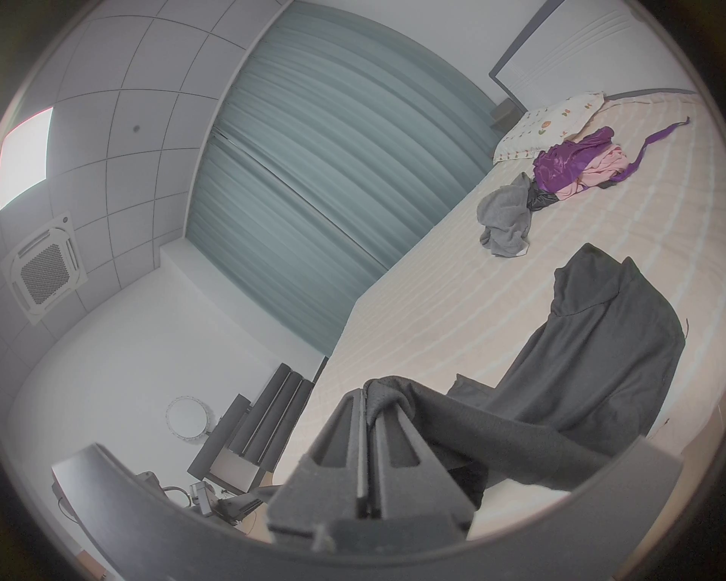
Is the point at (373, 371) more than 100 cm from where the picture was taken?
no
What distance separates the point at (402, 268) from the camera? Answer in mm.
1261
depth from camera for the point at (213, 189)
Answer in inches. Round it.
72
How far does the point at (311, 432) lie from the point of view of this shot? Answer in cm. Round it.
66
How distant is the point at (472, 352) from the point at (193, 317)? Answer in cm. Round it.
307
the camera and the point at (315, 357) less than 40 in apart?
no
